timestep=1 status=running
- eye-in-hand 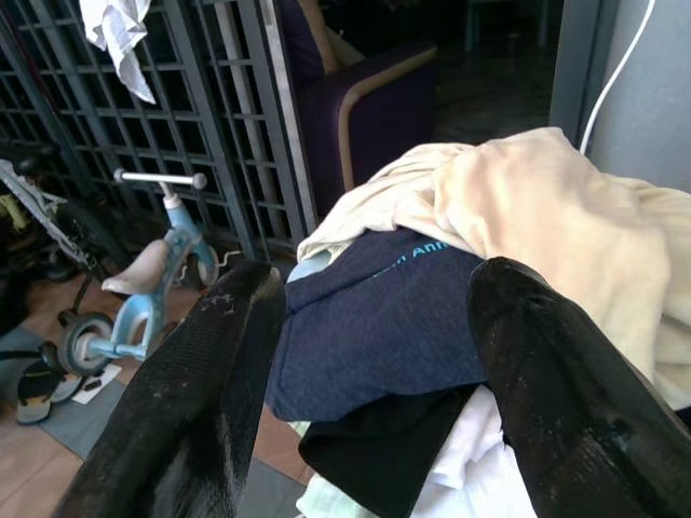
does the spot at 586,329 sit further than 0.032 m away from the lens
yes
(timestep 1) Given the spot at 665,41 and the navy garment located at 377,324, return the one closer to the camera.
the navy garment located at 377,324
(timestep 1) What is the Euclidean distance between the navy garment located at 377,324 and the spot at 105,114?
about 1.478 m
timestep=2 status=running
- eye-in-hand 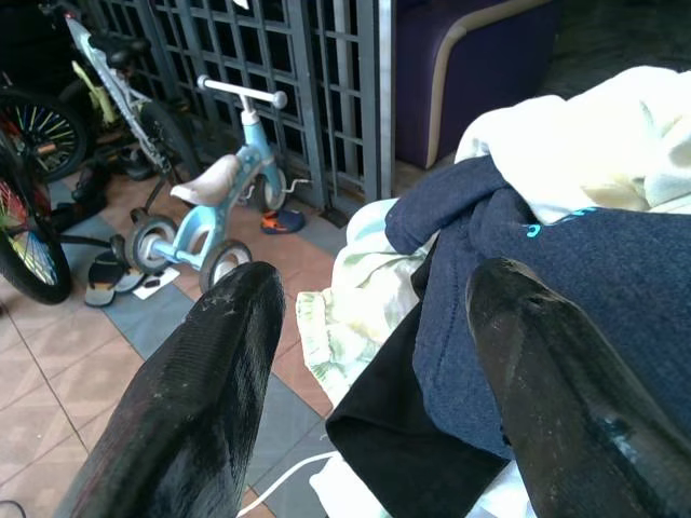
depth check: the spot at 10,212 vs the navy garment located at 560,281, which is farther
the spot at 10,212
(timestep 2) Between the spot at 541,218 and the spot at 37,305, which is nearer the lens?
the spot at 541,218
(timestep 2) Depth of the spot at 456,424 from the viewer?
about 0.181 m
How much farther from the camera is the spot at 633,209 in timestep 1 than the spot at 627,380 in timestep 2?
0.172 m
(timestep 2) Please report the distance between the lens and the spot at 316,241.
about 1.290 m
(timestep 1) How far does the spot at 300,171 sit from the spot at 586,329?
about 1.287 m
